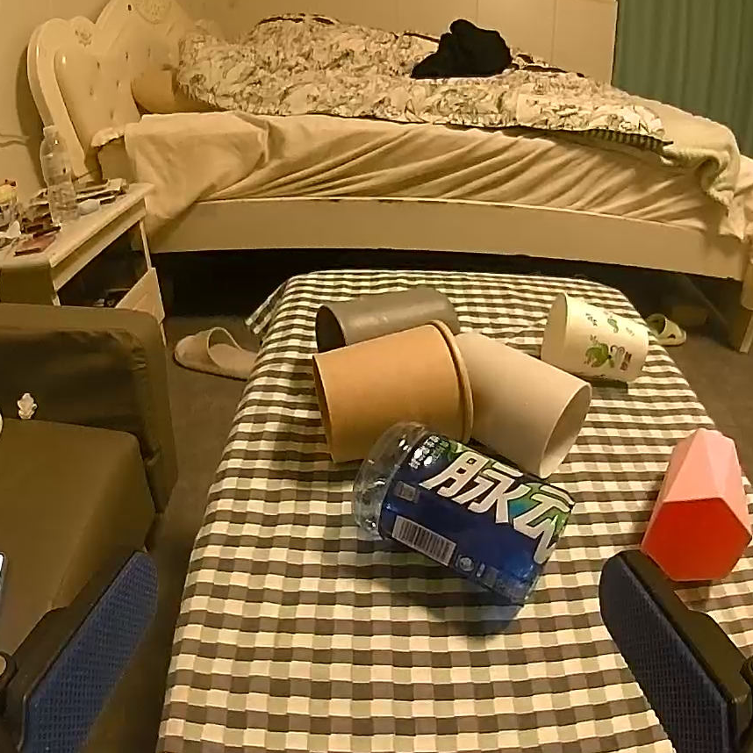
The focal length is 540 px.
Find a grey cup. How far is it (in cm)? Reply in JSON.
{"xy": [384, 318], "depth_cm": 39.4}
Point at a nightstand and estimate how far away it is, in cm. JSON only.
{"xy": [52, 257], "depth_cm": 79.8}
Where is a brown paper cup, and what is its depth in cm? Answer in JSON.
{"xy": [393, 388], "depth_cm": 31.9}
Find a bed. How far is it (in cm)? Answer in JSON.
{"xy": [441, 168], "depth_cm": 120.6}
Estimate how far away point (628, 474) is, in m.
0.352
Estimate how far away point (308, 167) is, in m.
1.216
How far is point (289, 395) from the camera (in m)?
0.417
